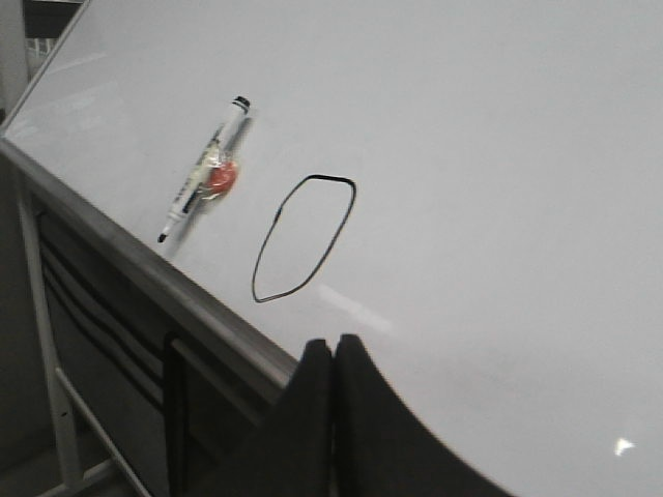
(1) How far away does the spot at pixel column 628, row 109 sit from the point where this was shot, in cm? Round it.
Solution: The depth is 28 cm.
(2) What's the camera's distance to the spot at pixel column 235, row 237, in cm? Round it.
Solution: Somewhere near 40 cm.
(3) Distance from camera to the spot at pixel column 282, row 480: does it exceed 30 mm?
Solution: Yes.
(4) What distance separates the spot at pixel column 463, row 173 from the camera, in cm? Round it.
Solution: About 31 cm from the camera.
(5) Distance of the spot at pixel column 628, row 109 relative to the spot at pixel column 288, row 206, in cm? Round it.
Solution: 22 cm or so.
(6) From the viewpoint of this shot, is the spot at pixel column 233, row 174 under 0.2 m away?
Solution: No.
